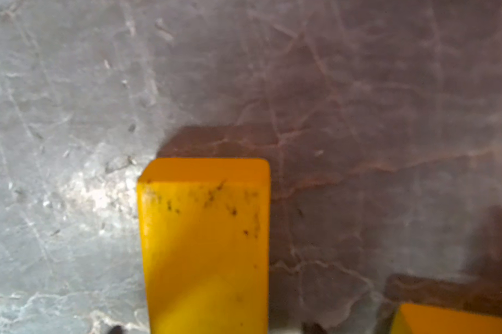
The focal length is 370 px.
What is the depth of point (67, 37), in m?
0.09
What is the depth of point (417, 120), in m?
0.09
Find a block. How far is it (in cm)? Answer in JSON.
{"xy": [201, 198], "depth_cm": 7.8}
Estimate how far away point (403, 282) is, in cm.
9.6
